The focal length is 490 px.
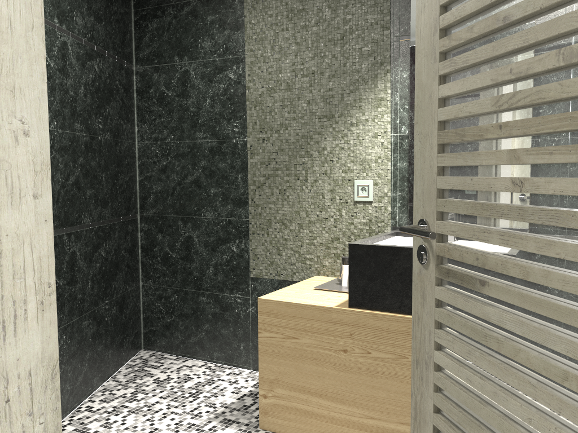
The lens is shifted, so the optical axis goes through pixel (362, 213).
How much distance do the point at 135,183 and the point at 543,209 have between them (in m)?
3.46

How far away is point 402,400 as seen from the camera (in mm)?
2341

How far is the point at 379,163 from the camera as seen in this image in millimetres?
2989

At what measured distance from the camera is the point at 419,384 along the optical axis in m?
1.59

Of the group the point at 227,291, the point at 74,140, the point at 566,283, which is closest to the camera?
the point at 566,283

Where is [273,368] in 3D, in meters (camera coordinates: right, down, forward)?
(-0.48, 0.83, 2.63)

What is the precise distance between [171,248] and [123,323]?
62 centimetres

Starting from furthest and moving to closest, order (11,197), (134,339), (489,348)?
1. (134,339)
2. (489,348)
3. (11,197)

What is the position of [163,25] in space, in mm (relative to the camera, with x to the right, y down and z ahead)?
(-1455, -1372, 3599)

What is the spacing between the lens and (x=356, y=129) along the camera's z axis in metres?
3.04

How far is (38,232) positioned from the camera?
2.54ft

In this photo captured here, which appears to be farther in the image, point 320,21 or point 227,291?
point 227,291

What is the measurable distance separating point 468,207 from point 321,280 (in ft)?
6.22

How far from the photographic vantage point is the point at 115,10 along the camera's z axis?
11.3ft

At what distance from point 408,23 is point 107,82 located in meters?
2.04

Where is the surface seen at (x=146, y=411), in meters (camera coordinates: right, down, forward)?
(-1.27, 1.16, 2.88)

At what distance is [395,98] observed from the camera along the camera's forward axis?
292cm

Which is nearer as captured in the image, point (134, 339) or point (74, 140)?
point (74, 140)

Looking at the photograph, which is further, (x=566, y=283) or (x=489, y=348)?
(x=489, y=348)

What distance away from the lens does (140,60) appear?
3.71 m

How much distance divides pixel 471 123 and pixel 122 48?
313cm

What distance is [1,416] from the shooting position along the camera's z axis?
26.9 inches

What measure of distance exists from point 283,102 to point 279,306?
54.5 inches
